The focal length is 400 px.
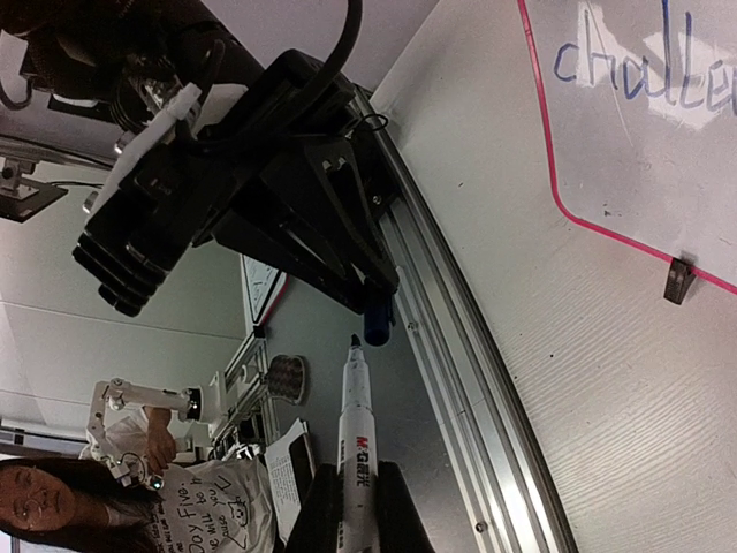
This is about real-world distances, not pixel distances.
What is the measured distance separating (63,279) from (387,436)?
63.58 inches

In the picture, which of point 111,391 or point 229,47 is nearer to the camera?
point 229,47

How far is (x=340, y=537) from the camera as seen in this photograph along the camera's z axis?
0.075 metres

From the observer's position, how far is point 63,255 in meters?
1.313

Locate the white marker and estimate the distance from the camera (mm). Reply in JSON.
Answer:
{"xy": [355, 438], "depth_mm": 98}

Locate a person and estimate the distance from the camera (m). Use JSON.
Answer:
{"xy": [46, 495], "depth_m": 0.569}

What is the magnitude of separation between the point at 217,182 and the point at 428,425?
1.272 feet

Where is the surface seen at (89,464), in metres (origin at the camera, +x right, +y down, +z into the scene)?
(-0.650, 0.451, 0.723)

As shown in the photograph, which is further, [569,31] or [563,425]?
[563,425]

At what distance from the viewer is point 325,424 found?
599mm

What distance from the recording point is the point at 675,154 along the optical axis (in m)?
0.178

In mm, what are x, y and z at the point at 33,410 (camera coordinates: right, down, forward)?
(-2308, 948, 2034)

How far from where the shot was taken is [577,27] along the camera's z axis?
18.5 centimetres

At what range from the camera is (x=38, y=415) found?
6.833 feet

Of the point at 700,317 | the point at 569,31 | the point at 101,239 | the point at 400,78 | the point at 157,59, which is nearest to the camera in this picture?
the point at 101,239

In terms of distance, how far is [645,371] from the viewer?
24.8 centimetres

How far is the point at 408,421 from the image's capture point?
17.80 inches

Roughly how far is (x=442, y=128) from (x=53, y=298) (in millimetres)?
1815

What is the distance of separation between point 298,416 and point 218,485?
449mm
